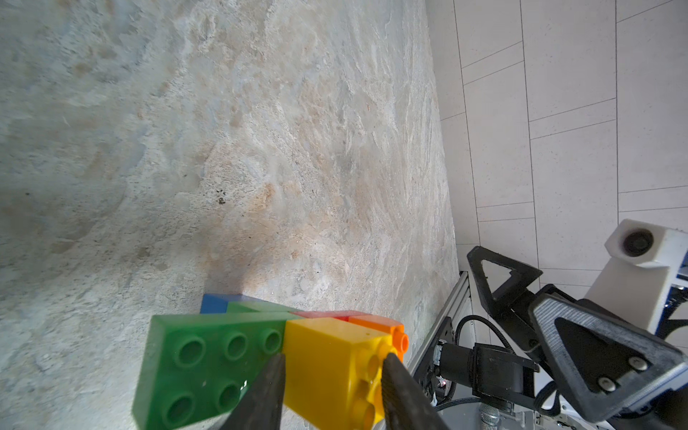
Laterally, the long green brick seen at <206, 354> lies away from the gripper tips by 4.3 cm to the left.
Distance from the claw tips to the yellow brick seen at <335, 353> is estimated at 1.8 cm.
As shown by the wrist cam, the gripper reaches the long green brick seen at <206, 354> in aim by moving up.
